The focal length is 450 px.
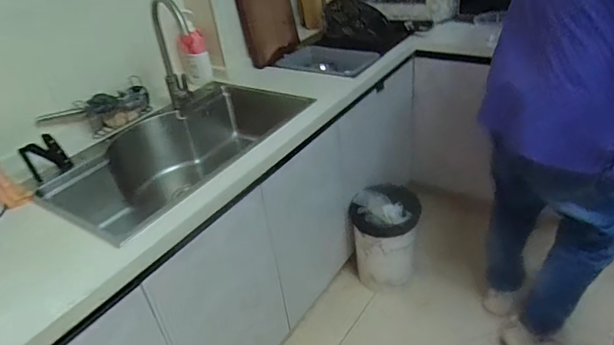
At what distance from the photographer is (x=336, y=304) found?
5.491 feet

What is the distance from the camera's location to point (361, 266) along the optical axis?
1.765m

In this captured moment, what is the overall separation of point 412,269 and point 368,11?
100.5 cm

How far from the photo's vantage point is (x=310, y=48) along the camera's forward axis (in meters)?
1.870

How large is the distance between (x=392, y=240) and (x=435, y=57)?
77.9cm

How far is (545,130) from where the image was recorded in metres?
1.165

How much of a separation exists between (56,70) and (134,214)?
49.2 cm

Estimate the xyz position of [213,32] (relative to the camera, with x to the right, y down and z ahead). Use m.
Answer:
(-0.333, -0.496, 1.600)

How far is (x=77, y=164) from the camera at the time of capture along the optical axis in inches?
49.00

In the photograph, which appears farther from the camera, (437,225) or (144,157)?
(437,225)

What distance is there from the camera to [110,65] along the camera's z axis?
144.6 centimetres

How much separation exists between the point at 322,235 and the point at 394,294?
14.40 inches

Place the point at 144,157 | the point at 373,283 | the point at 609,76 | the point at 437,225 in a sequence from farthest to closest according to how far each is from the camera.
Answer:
1. the point at 437,225
2. the point at 373,283
3. the point at 144,157
4. the point at 609,76

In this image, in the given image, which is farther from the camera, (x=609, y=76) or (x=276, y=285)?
(x=276, y=285)

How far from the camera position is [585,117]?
1080mm

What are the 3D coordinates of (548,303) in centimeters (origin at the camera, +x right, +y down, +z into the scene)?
(76.4, 41.6, 142.3)

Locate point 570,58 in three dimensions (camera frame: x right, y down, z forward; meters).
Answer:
(0.606, -0.262, 1.037)

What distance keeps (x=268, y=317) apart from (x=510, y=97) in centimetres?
98.3

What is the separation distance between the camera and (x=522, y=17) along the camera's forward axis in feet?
3.654

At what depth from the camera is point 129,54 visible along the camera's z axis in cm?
152.1

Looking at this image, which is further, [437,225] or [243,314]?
[437,225]

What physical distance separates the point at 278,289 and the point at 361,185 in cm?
50.2

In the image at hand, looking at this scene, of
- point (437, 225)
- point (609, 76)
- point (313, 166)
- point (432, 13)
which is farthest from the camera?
point (437, 225)
